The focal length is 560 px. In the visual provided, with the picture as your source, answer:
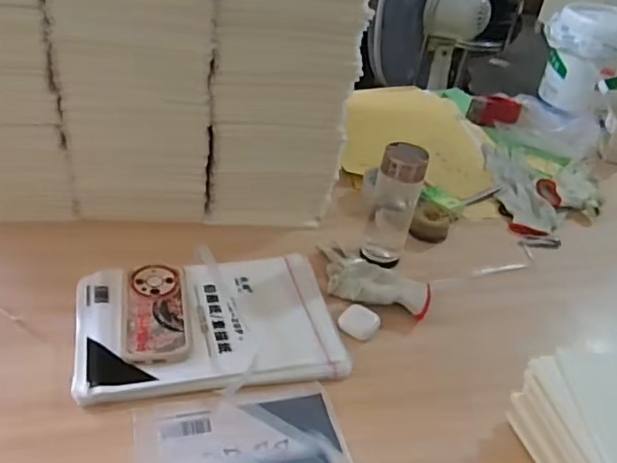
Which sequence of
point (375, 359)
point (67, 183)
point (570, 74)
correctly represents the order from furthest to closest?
point (570, 74) > point (67, 183) > point (375, 359)

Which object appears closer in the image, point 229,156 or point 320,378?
point 320,378

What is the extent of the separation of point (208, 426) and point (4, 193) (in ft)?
1.546

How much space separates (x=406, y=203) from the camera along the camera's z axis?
2.737ft

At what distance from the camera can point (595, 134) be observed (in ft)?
3.844

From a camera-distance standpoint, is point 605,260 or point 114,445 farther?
point 605,260

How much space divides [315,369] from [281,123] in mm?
358

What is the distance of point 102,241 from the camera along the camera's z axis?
0.895 m

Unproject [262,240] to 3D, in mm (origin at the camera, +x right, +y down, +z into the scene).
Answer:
(-75, 14, 910)

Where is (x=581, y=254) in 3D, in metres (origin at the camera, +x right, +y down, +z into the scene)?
(0.451, 0.038, 0.960)

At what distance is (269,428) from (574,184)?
780 millimetres

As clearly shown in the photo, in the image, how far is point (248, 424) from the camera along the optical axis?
24.48 inches

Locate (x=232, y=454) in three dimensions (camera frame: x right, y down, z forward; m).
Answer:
(-0.080, 0.235, 0.590)

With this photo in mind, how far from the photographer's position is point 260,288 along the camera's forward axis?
0.782 m

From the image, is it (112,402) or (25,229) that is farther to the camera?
(25,229)

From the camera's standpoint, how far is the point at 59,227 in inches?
34.07

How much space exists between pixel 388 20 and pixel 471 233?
668 mm

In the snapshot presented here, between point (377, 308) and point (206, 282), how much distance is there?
236 mm

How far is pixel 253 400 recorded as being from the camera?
641 millimetres

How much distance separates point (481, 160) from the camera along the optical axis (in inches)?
44.10

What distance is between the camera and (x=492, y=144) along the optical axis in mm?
1182

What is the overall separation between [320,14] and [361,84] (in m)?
0.704

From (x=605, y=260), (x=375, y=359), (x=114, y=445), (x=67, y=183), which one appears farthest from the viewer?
(x=605, y=260)
